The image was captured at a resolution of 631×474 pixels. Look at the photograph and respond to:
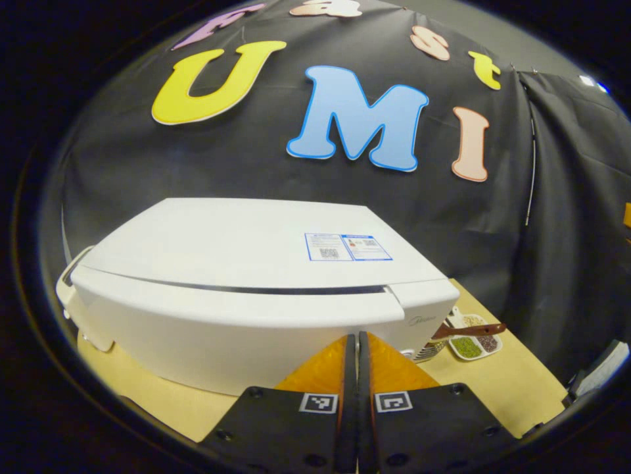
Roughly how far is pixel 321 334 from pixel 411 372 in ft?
0.242

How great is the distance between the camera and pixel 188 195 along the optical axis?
18.09 inches

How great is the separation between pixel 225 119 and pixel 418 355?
729mm

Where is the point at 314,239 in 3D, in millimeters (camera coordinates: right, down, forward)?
(-1, 4, 243)

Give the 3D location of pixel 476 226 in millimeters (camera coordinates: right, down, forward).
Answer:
(576, -47, 599)

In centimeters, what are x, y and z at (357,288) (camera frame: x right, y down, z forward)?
(3.4, 4.9, 16.8)

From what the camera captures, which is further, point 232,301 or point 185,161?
point 185,161

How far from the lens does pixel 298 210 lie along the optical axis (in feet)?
1.102

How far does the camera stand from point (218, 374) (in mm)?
163

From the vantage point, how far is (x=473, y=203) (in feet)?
1.880

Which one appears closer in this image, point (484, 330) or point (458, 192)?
point (484, 330)

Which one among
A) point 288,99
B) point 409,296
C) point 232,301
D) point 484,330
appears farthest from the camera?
point 288,99

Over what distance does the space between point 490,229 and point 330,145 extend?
2.211ft

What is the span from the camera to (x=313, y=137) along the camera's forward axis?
1.544 feet

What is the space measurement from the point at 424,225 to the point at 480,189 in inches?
11.01

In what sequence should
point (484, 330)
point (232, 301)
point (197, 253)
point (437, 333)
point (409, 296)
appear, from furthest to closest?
1. point (437, 333)
2. point (484, 330)
3. point (197, 253)
4. point (409, 296)
5. point (232, 301)

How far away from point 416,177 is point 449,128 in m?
0.233

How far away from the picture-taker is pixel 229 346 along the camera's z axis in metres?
0.138

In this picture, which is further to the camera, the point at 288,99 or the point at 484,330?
the point at 288,99

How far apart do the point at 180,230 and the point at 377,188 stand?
1.596 ft

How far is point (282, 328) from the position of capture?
0.428 ft

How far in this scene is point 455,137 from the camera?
488mm

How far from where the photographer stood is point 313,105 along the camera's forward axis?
0.432 m
